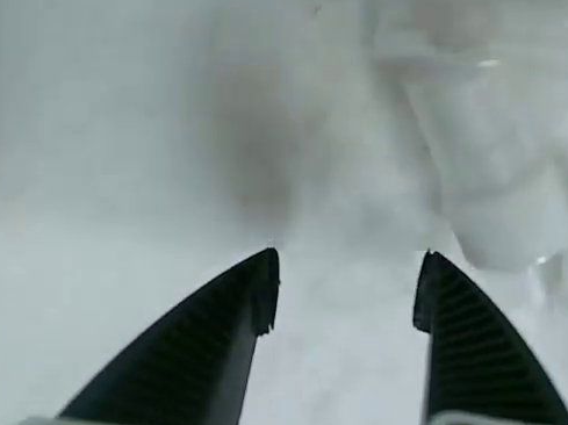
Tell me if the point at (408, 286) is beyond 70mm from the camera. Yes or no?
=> Yes
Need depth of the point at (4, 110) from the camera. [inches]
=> 5.1in
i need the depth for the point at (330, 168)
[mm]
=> 131mm
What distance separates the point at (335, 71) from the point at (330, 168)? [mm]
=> 24mm
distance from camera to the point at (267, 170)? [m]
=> 0.132m
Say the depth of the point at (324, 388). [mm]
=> 161mm
